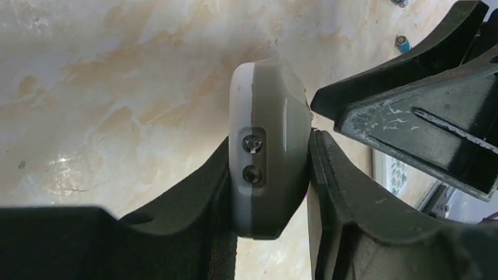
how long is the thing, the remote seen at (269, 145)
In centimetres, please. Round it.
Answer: 5 cm
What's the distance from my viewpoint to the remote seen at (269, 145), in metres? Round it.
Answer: 0.11 m
